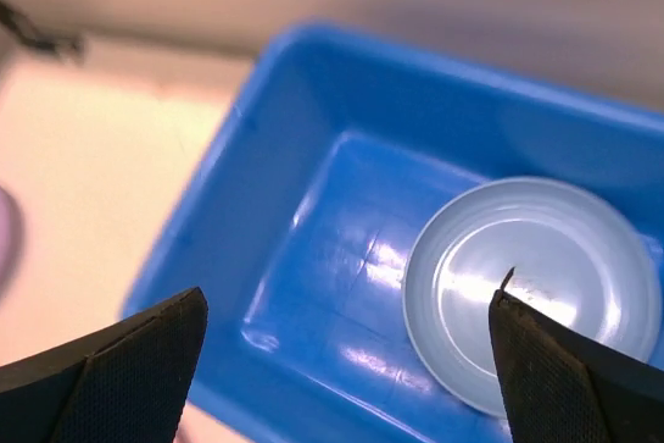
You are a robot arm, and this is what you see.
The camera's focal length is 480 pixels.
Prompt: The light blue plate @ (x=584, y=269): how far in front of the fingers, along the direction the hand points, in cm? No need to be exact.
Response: 15 centimetres forward.

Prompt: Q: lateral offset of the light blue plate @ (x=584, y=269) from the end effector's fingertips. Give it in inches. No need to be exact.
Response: Roughly 7 inches to the right.

